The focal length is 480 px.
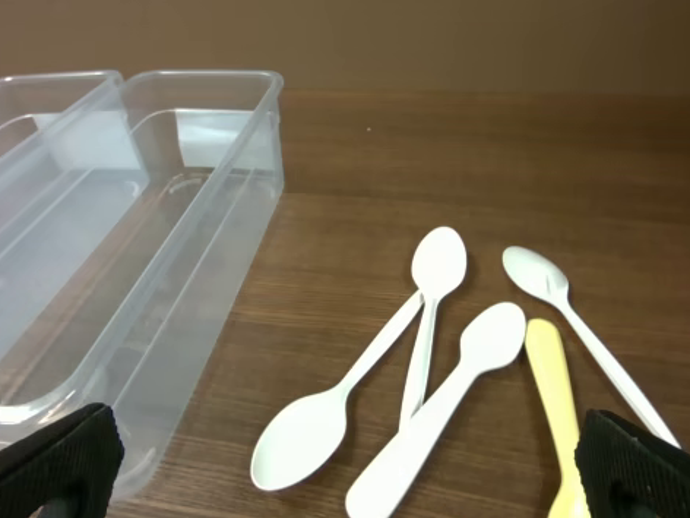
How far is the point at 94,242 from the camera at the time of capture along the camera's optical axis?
1.216 ft

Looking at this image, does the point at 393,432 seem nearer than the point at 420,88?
Yes

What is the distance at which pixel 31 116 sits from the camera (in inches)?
15.92

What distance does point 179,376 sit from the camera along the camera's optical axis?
0.25m

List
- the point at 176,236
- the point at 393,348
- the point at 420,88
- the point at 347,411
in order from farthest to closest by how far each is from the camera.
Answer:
the point at 420,88
the point at 393,348
the point at 347,411
the point at 176,236

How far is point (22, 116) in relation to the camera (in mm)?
399

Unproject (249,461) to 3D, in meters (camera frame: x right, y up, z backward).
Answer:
(-0.048, -0.101, -0.236)

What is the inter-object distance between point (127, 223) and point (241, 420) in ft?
0.71

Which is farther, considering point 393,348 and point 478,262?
point 478,262

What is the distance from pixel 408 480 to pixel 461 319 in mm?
109

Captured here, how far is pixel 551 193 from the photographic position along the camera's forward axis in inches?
15.49

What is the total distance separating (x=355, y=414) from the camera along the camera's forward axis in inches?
9.97

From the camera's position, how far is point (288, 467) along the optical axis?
22.8 centimetres

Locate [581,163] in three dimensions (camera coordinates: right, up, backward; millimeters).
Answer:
(214, 87, -426)

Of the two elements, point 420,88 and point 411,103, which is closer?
point 411,103

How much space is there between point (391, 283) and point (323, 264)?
0.05m

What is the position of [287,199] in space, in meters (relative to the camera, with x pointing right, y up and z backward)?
(-0.049, 0.050, -0.403)

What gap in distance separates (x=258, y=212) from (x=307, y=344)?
11.6 centimetres

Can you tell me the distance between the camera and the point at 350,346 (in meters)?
0.29

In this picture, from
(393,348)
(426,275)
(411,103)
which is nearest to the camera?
(393,348)

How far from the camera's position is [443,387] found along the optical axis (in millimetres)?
259

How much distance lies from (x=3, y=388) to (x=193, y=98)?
257 mm

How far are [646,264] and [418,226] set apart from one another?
0.16 m
